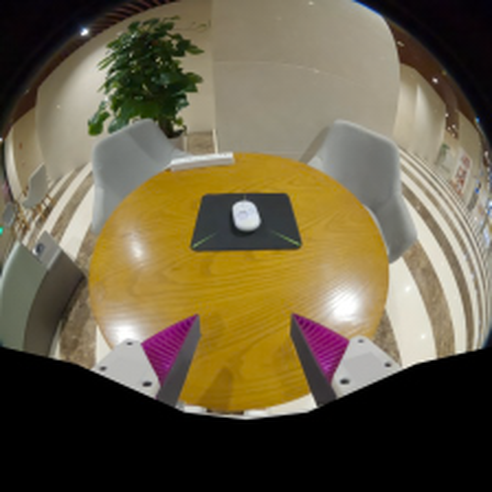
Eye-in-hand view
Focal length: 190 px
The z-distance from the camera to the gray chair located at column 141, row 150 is 1.007 m.
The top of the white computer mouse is 0.030 m above the table.
